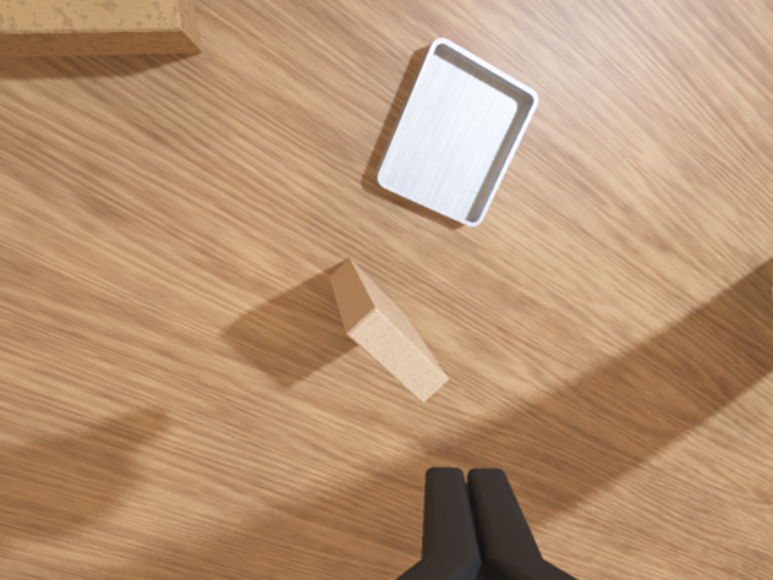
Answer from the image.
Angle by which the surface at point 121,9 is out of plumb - 90°
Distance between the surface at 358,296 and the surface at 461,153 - 0.10 metres
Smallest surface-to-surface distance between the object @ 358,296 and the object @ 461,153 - 0.04 metres
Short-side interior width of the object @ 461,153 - 0.05 metres
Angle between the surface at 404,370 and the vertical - 90°
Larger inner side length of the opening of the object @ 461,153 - 0.07 metres
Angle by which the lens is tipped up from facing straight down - 21°
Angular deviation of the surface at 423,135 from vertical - 90°
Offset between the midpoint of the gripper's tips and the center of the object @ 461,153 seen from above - 0.09 metres
